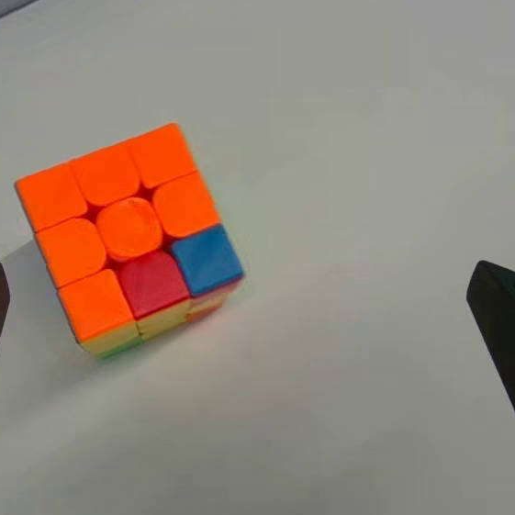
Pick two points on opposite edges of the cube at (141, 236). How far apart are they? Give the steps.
True span ~ 5.5 cm
Edges: (50, 273), (215, 207)
Span in pixels = sqrt((215 - 50)**2 + (273 - 207)**2) = 178 px
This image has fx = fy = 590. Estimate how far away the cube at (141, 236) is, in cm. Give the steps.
Distance = focal length * true span / span in pixels = 590 * 5.5 / 178 = 18.2 cm
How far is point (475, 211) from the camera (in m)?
0.26
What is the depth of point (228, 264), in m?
0.18
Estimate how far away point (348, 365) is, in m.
0.24
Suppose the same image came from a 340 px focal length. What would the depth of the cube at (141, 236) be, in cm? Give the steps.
Distance = focal length * true span / span in pixels = 340 * 5.5 / 178 = 10.5 cm
